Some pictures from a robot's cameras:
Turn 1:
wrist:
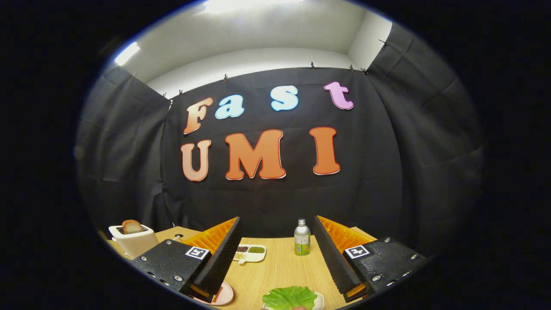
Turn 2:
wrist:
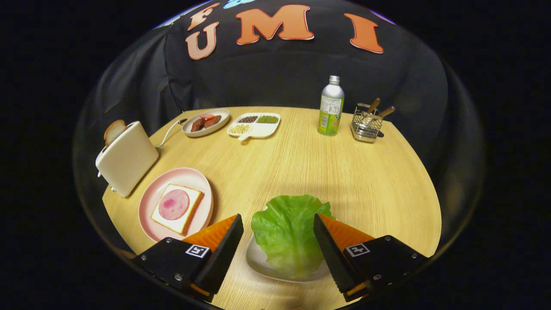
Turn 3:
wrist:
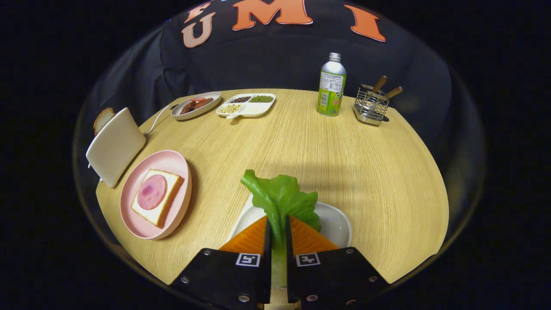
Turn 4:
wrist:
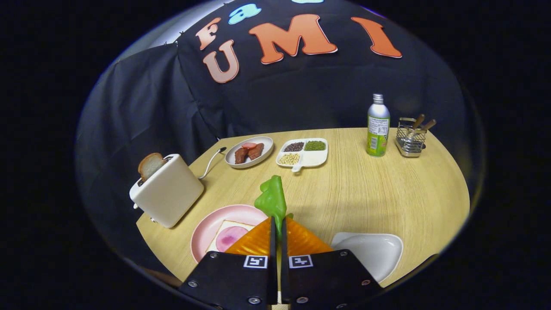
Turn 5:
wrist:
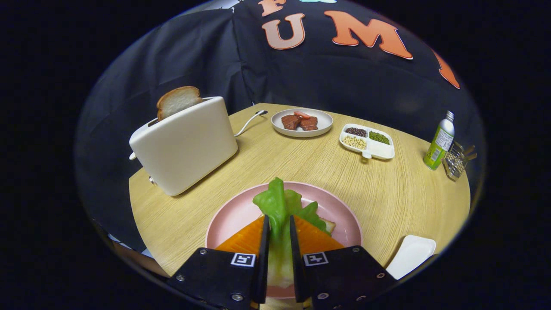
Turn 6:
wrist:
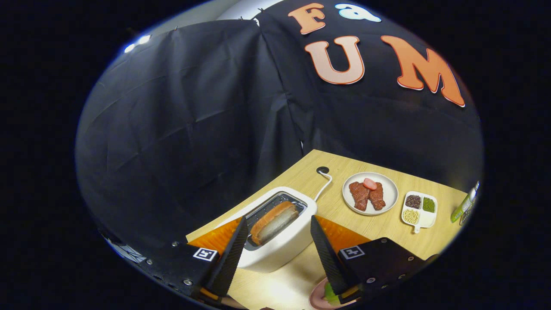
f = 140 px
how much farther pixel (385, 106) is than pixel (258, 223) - 10.5 inches.
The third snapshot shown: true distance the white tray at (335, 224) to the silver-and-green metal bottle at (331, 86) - 12.0 inches.
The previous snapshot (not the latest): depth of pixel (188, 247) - 5.8 inches.
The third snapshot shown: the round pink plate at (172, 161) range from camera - 9.1 inches.
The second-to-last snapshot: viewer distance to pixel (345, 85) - 20.5 inches.
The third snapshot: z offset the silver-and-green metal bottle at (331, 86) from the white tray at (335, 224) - 4.2 inches.
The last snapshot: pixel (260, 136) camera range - 37.4 inches.
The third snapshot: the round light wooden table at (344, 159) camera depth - 9.6 inches.
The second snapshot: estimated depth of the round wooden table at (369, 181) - 10.6 inches.
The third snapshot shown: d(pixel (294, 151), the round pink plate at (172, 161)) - 9.9 inches.
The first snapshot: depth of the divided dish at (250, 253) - 17.9 inches.
